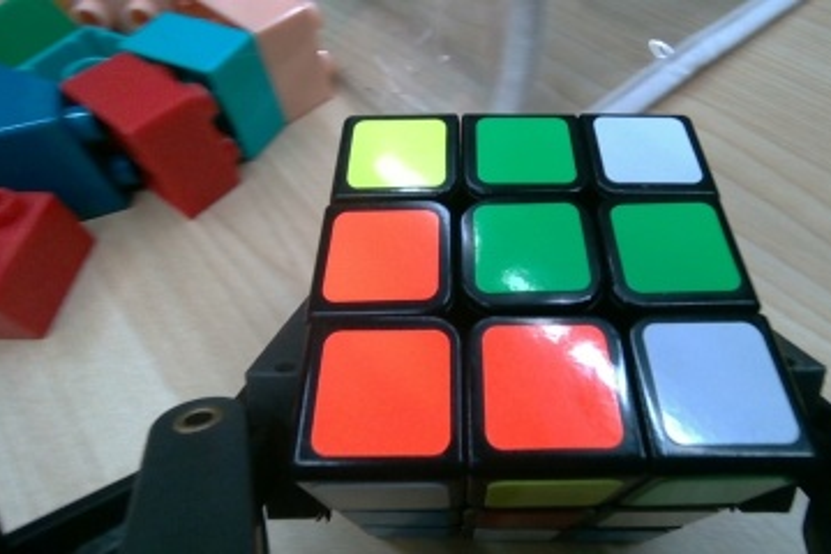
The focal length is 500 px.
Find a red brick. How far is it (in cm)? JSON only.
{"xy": [19, 261], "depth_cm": 11.7}
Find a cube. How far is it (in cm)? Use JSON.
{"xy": [529, 278], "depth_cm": 6.6}
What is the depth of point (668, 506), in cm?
6.6
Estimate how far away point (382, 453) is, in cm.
5.3
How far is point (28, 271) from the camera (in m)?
0.120
